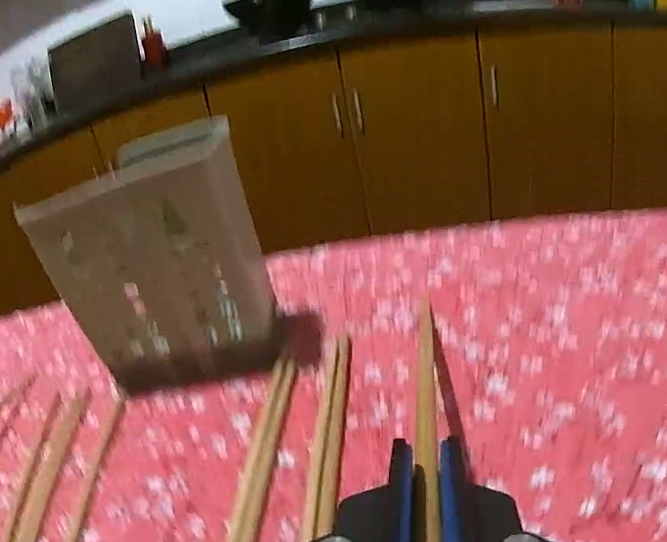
I need to know: is the spot at pixel (464, 431) nearer the camera than the spot at pixel (385, 81) is? Return a boolean.
=> True
Which of the black countertop at (508, 11) or the spot at pixel (170, 392) is the shorter distance from the camera?
=> The nearer to the camera, of the black countertop at (508, 11) and the spot at pixel (170, 392), is the spot at pixel (170, 392).
Find the depth of the spot at pixel (141, 314).
=> From the lens, the spot at pixel (141, 314) is about 11.5 inches away.
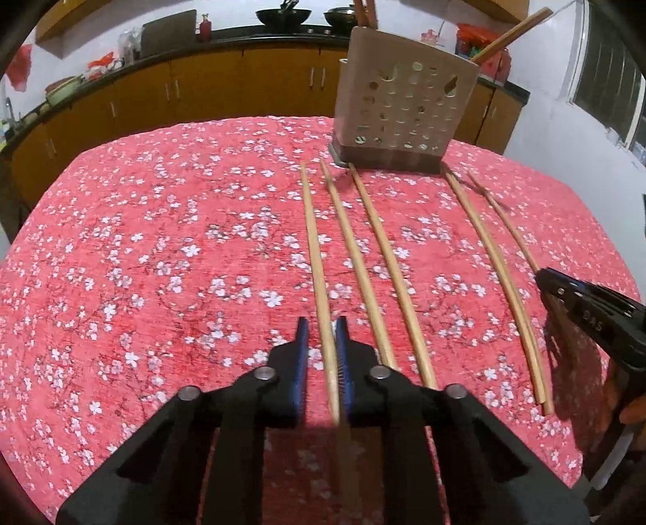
I need to know: is the spot at pixel (309, 428) nearer the camera than the spot at pixel (173, 147) is? Return a boolean.
=> True
Which of the spot at pixel (250, 127) or the perforated utensil holder at (399, 105) is the shorter distance from the camera?
=> The nearer to the camera, of the spot at pixel (250, 127) and the perforated utensil holder at (399, 105), is the perforated utensil holder at (399, 105).
Find the depth of the spot at pixel (279, 89).
=> From the lens, the spot at pixel (279, 89) is about 41.4 inches away.
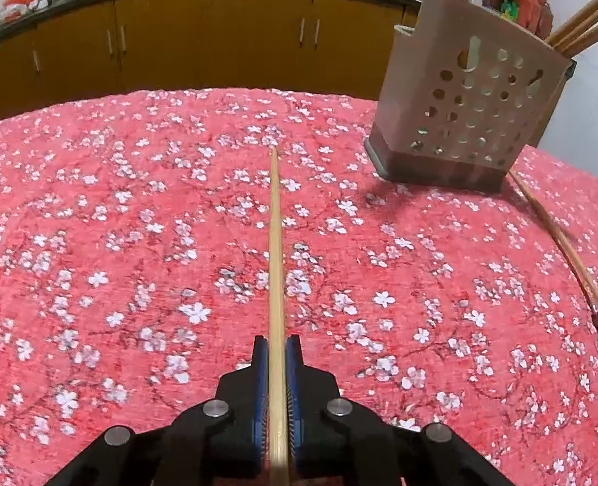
I need to know: is the beige perforated utensil holder at (469, 95) nearer the camera than the spot at pixel (154, 117) is? Return a boolean.
=> True
Which of the red floral tablecloth at (97, 240) or the spot at pixel (423, 440) is the shorter distance from the camera?
=> The nearer to the camera, of the red floral tablecloth at (97, 240) and the spot at pixel (423, 440), is the spot at pixel (423, 440).
Find the depth of the wooden chopstick at (275, 250).
=> From the lens, the wooden chopstick at (275, 250) is about 6.2 inches away.
